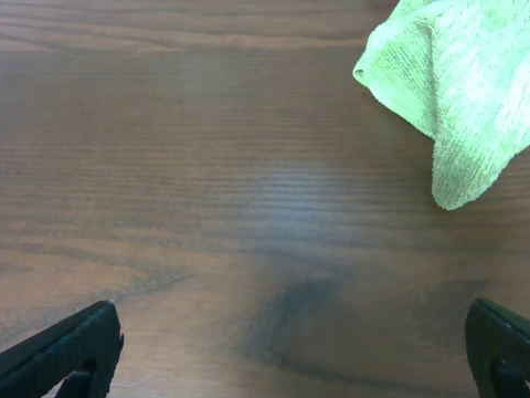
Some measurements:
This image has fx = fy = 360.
Q: is the gripper right of the green cloth at column 500, row 76
[a] No [b] Yes
A: a
Q: how far forward must the claw go to be level with the green cloth at column 500, row 76
[a] 8.7 cm [b] 12.7 cm
A: b
Q: which way in the cam pic up or down so the jaws face the green cloth at column 500, row 76
[a] down [b] up
A: b
